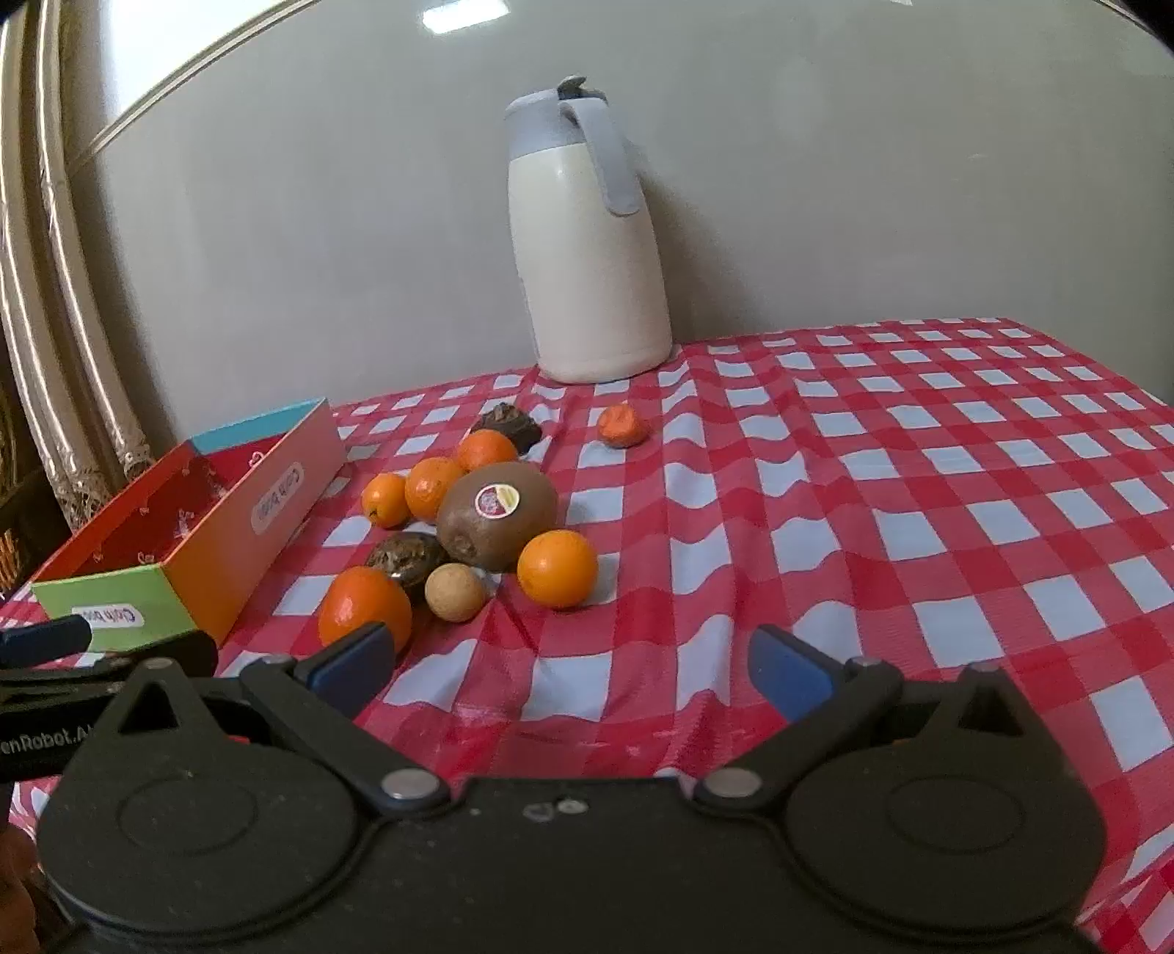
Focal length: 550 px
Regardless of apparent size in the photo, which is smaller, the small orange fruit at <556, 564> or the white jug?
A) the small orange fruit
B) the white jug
A

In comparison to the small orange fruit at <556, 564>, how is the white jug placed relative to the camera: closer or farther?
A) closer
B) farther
B

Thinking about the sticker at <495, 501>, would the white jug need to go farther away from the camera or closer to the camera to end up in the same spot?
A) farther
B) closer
B

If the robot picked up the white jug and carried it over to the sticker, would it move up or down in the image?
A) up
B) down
B

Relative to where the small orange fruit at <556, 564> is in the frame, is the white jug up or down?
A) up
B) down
A

